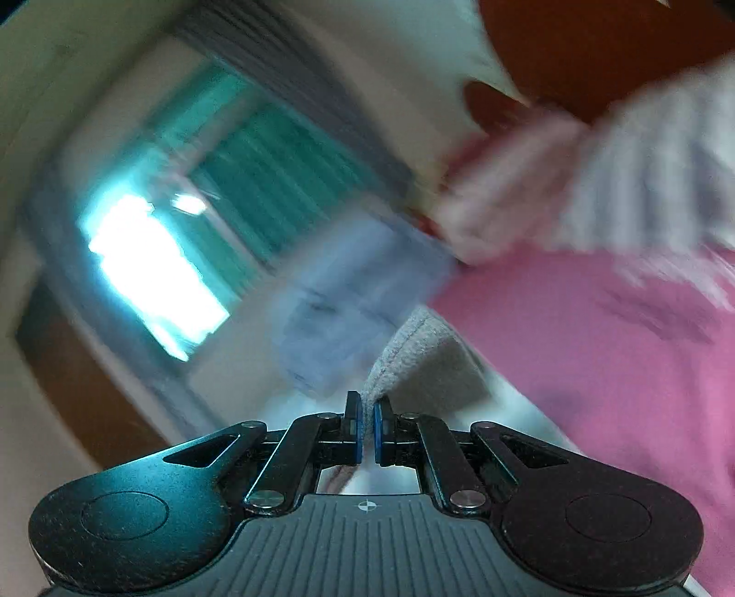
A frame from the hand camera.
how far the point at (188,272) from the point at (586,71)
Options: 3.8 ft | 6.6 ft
6.6 ft

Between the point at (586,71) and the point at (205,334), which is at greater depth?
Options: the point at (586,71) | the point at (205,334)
the point at (205,334)

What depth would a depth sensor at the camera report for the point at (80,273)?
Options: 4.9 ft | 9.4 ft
4.9 ft

